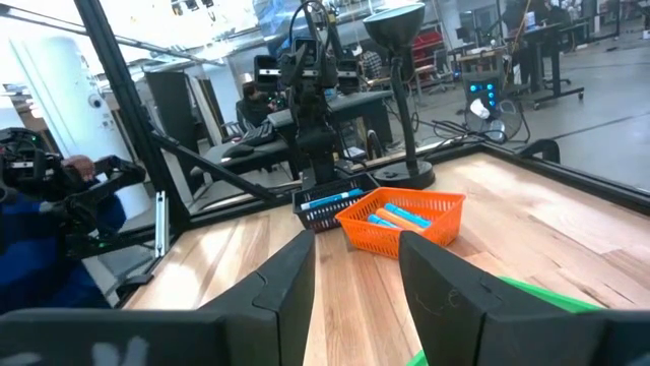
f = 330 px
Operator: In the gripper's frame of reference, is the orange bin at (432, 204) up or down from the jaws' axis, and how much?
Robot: down: 13.9cm
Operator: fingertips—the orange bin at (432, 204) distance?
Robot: ~39.4cm
